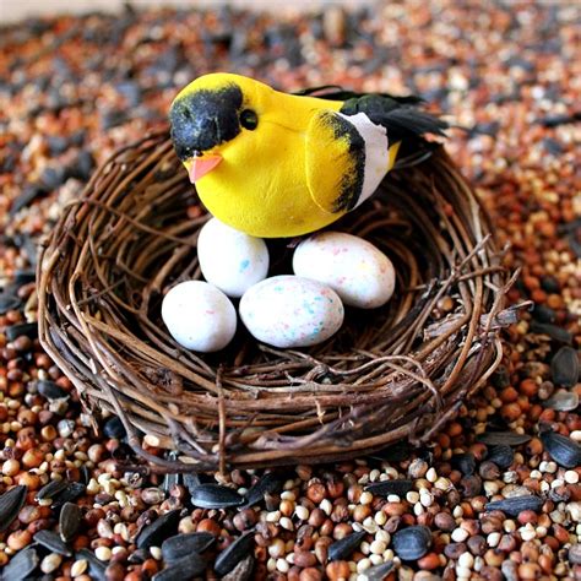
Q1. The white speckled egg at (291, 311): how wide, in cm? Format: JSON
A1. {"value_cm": 1.4}

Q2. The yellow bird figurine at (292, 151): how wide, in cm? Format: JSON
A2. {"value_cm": 2.8}

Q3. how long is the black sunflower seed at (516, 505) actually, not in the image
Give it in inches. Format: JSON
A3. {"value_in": 0.4}

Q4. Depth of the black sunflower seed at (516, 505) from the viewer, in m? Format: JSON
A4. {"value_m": 0.237}

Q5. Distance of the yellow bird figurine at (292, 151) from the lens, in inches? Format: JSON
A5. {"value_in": 9.5}

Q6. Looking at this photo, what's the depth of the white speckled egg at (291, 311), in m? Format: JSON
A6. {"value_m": 0.244}

